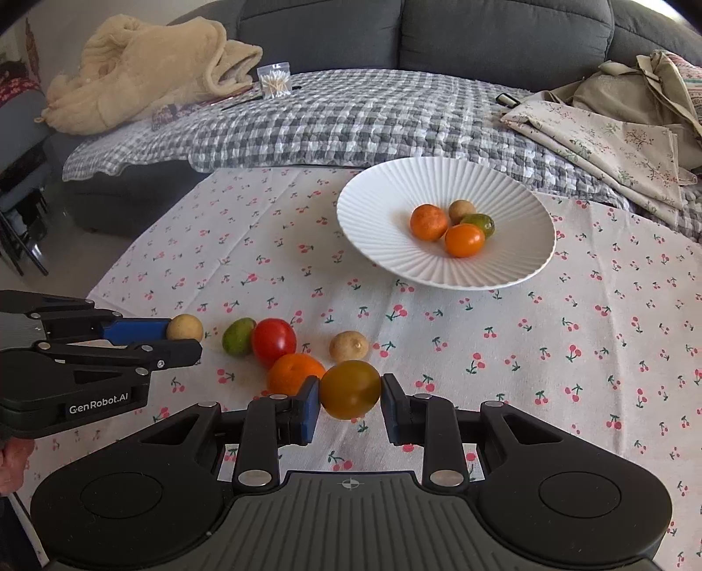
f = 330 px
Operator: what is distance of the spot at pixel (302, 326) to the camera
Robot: Approx. 27.8 centimetres.
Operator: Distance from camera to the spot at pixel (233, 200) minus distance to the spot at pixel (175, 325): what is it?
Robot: Approx. 23.8 centimetres.
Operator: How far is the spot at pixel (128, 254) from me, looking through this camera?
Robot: Approx. 39.3 centimetres.
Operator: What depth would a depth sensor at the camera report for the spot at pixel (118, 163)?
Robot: Approx. 67.8 centimetres.
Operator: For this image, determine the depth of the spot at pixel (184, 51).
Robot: Approx. 76.9 centimetres.
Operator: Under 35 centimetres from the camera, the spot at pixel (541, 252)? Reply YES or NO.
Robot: YES.
